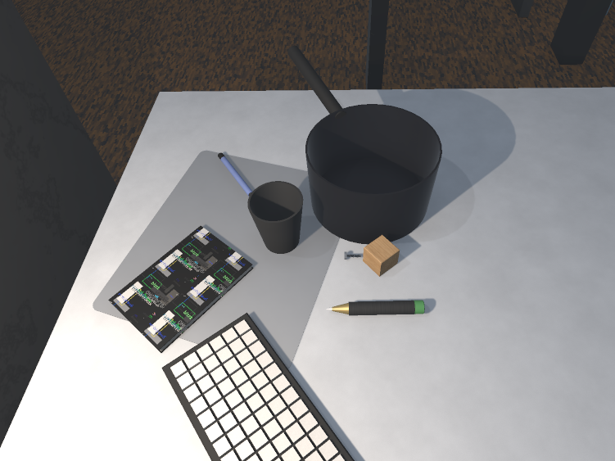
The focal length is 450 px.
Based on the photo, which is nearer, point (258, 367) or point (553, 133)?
point (258, 367)

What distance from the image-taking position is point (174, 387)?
559 millimetres

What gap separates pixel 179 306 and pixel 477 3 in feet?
8.278

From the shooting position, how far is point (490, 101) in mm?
893

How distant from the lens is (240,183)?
30.73 inches

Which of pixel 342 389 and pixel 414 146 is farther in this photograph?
pixel 414 146

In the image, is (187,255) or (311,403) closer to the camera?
(311,403)

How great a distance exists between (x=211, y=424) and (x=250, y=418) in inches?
1.86

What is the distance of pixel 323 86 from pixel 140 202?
0.372 m

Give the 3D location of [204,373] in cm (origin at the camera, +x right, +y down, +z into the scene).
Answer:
(-13.0, 18.1, 56.5)

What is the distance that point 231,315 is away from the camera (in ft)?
2.074

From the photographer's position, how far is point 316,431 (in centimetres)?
51.4

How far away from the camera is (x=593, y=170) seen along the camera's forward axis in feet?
2.504

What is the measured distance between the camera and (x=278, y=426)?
52.0 cm

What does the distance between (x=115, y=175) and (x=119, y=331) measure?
4.294 feet

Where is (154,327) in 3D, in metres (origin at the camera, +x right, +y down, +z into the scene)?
(-0.211, 0.133, 0.616)

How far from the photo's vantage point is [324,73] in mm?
2134
